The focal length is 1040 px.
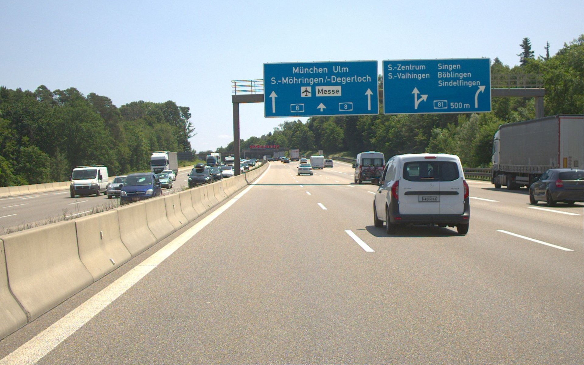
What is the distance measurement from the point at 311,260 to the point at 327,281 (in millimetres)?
3022

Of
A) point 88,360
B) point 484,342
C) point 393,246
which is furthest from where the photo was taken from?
point 393,246

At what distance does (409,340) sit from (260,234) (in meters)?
13.8

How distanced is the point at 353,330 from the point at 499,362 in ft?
6.46

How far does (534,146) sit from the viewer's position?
59.0 m

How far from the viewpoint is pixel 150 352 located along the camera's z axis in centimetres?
842

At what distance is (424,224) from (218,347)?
13075mm

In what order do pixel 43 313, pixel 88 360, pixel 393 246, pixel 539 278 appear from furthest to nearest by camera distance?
1. pixel 393 246
2. pixel 539 278
3. pixel 43 313
4. pixel 88 360

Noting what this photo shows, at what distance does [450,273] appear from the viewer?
48.3ft

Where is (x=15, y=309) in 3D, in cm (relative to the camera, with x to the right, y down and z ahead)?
(-252, 119, 957)

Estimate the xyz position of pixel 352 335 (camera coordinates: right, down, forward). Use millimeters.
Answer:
(562, 1390, 9334)

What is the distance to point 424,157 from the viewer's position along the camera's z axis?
70.4 ft

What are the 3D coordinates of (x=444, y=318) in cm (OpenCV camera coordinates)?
(155, 140, 1046)

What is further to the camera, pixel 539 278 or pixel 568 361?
pixel 539 278

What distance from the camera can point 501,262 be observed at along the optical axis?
53.3 feet

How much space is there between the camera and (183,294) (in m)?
12.2

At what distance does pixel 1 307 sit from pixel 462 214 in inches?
533

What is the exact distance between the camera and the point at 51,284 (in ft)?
36.5

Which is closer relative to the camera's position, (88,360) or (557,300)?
(88,360)

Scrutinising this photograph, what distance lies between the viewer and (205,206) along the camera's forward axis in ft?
103

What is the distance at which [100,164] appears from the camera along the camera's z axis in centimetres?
7845

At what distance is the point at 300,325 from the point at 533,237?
12.7m

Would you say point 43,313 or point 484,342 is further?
point 43,313
